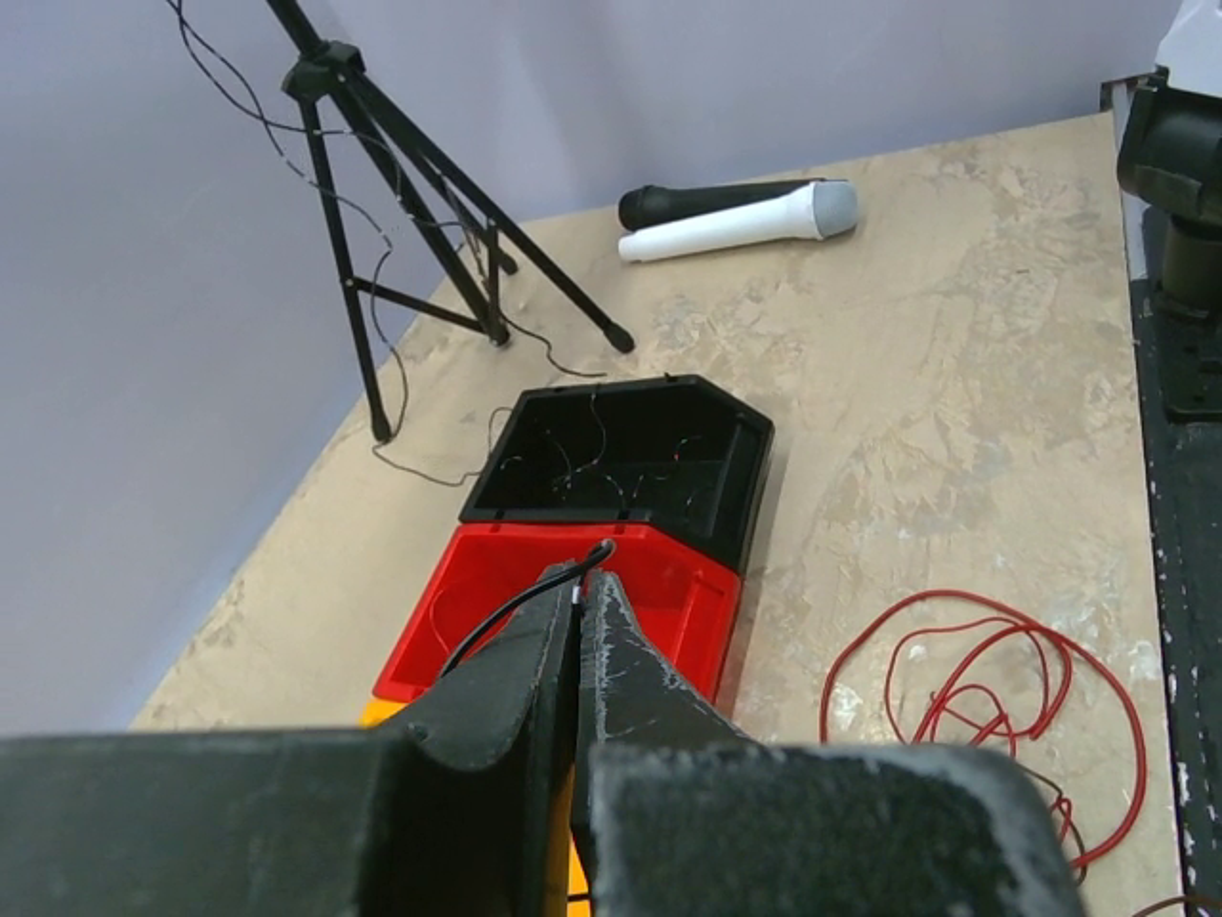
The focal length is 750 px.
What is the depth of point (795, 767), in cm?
3.3
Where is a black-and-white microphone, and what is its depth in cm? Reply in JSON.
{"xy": [816, 211], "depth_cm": 63.5}
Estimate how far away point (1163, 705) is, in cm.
33.3
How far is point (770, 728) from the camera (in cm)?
39.7
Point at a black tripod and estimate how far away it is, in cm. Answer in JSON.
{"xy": [329, 71], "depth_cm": 53.6}
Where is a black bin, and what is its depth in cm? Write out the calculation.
Location: (669, 453)
Edges: (500, 434), (762, 481)
Size in pixels = sqrt((762 - 500)^2 + (481 - 434)^2) = 266 px
Physical size: about 18.3 cm
Distance = focal length * physical size / size in pixels = 750 * 18.3 / 266 = 51.6 cm
